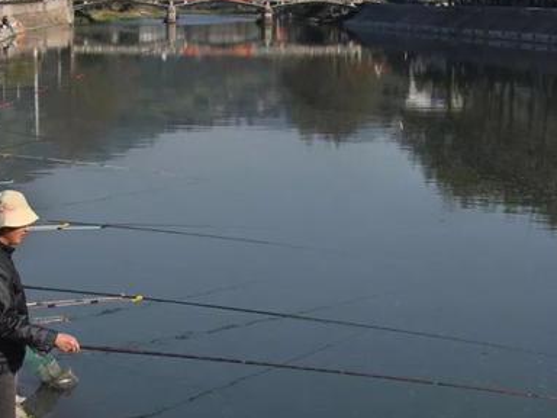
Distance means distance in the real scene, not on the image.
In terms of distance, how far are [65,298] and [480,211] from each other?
7.48 meters

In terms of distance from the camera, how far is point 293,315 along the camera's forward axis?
11548 millimetres

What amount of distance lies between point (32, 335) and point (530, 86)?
36.3 m

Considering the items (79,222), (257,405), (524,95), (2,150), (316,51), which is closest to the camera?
(257,405)

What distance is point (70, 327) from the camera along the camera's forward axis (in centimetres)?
1088

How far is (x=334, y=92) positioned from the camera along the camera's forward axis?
3792 cm

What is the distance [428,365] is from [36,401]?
11.4ft

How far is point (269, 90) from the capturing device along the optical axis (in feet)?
126

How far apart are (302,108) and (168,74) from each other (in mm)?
12478

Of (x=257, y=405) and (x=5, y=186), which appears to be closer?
(x=257, y=405)

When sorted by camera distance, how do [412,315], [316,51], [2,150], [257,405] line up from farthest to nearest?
1. [316,51]
2. [2,150]
3. [412,315]
4. [257,405]

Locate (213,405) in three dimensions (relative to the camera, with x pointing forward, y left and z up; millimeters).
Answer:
(9297, 521, -1582)

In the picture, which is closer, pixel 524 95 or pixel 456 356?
pixel 456 356

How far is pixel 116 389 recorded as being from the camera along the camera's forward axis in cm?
953

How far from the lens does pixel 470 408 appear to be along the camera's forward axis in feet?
30.6

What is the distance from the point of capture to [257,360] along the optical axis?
407 inches

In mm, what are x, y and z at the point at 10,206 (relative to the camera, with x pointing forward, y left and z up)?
(5671, 1330, 10)

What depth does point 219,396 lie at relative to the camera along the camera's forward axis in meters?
9.49

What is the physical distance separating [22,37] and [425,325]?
2508 inches

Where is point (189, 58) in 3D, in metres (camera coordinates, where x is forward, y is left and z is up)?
(54.86, 4.27, 7.19)

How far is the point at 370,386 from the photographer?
32.1 ft

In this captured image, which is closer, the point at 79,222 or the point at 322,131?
the point at 79,222

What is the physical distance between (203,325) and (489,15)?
225ft
